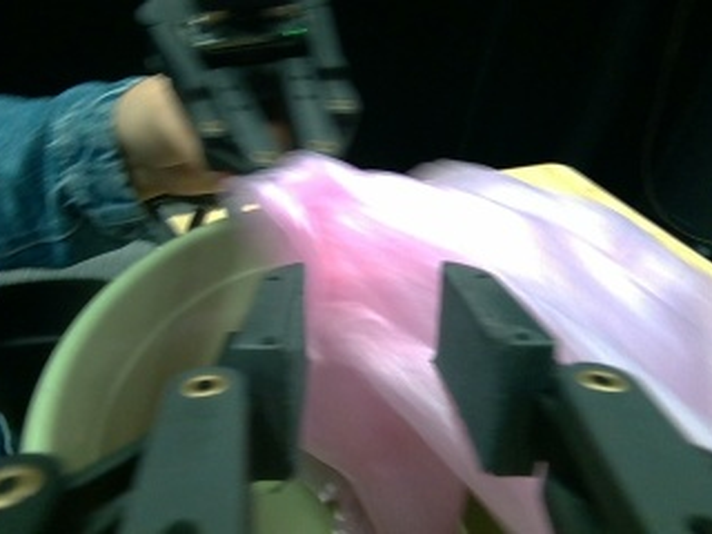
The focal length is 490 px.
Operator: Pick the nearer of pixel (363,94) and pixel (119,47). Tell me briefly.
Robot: I'd say pixel (119,47).
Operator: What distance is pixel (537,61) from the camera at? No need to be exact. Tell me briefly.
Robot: It's about 5 feet away.
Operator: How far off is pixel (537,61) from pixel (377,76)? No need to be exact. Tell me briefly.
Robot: About 2 feet, straight-line.
